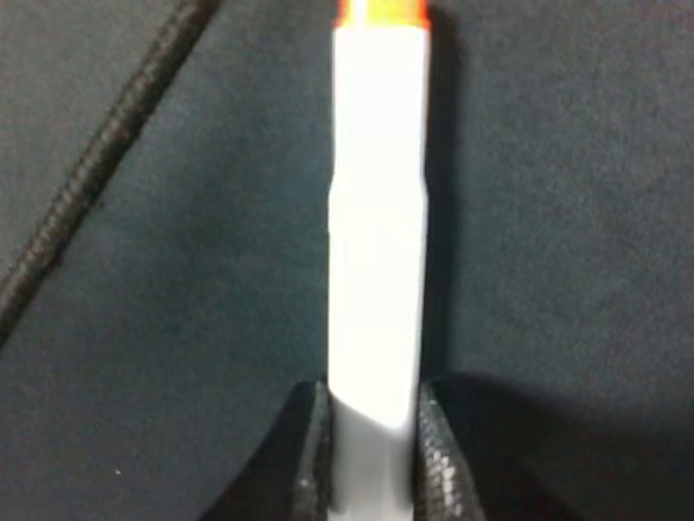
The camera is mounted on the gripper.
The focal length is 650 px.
The image puts point 450,66 at a depth of 4 in.
Point 145,190 lies at roughly 5 in from the camera.
Point 403,229 appears at a camera distance of 4 in.
As the crow flies, point 450,66 to point 35,263 is 3 in.
Point 586,256 sits 4 in from the camera.
Point 297,338 sits 5 in from the camera.
